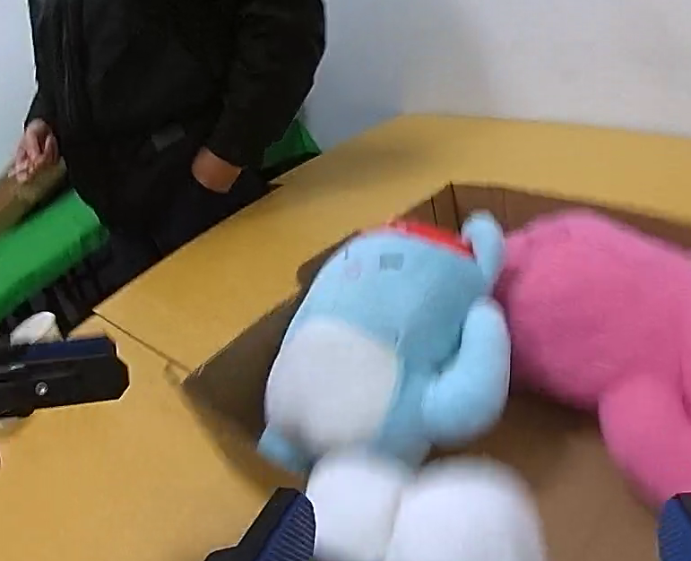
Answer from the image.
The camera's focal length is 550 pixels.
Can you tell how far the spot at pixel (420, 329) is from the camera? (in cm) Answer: approx. 34 centimeters
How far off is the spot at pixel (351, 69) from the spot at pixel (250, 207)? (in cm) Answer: approx. 57 centimeters
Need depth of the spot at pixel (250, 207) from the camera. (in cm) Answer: approx. 94 centimeters
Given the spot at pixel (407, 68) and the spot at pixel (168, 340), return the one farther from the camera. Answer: the spot at pixel (407, 68)
